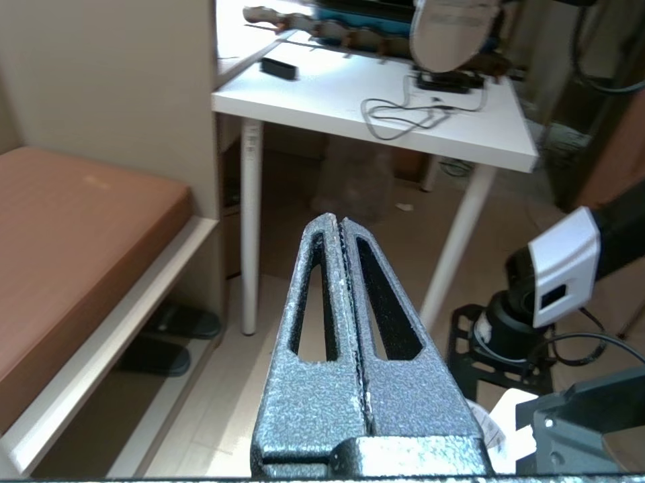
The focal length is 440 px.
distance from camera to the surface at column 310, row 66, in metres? 0.997 metres
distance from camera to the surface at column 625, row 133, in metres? 1.770 metres
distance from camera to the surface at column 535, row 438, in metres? 0.296 metres
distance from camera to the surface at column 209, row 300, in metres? 1.175 metres
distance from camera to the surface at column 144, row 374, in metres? 1.054 metres
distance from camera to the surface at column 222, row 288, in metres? 1.156 metres
